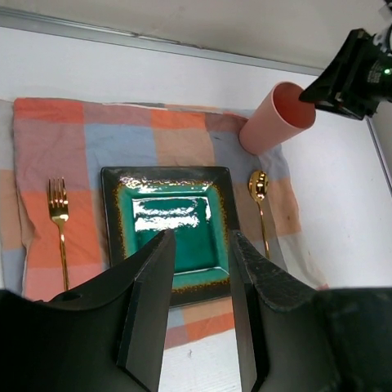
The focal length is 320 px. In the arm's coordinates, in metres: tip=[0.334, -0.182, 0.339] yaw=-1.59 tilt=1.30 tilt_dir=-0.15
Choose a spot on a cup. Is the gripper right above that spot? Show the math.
Cup: pixel (275, 116)
Spot straight below the gripper: (107, 294)
Offset right in the picture ≈ 0.205 m
Offset up in the picture ≈ 0.261 m
Picture right, in the arm's axes = (cos(yaw), sin(yaw)) = (cos(-1.59), sin(-1.59)) = (-0.019, -1.000)
Picture up, in the arm's axes = (-sin(yaw), cos(yaw)) = (1.000, -0.019)
Move = offset right × picture right + offset up × picture up = 0.205 × (-0.019, -1.000) + 0.261 × (1.000, -0.019) = (0.257, -0.210) m
Goal = tip + move = (0.334, -0.182) + (0.257, -0.210) = (0.591, -0.392) m
Length of the move = √(0.257² + (-0.210)²) = 0.332 m
Lined up (within 0.02 m)? 0.332 ≥ 0.02, so no
